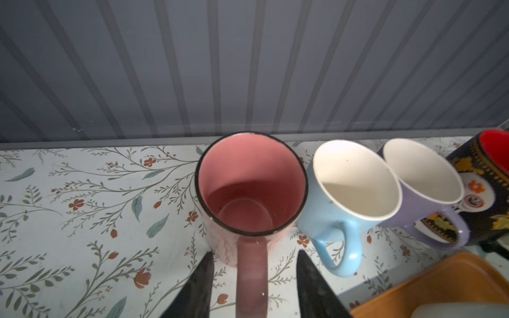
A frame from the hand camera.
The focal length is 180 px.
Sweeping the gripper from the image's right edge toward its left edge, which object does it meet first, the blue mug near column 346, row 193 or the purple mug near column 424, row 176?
the purple mug

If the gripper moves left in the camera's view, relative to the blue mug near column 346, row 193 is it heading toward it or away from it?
away from it

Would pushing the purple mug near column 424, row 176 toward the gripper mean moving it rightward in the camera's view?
no

